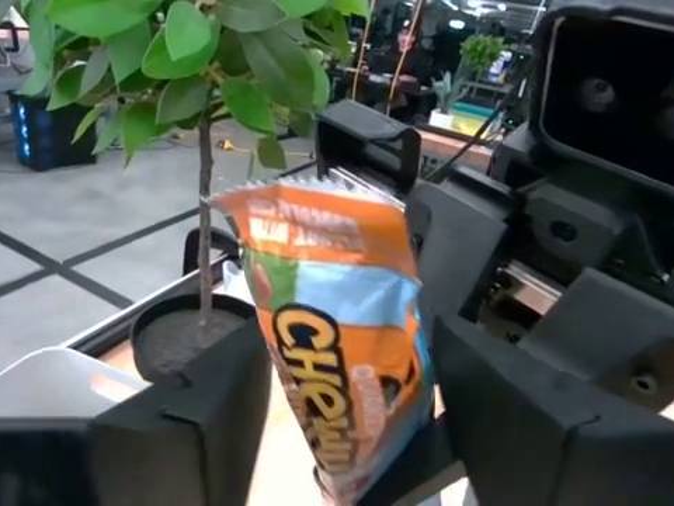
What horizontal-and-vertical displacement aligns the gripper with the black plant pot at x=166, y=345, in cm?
13.9 centimeters to the left and 14.8 centimeters down, roughly.

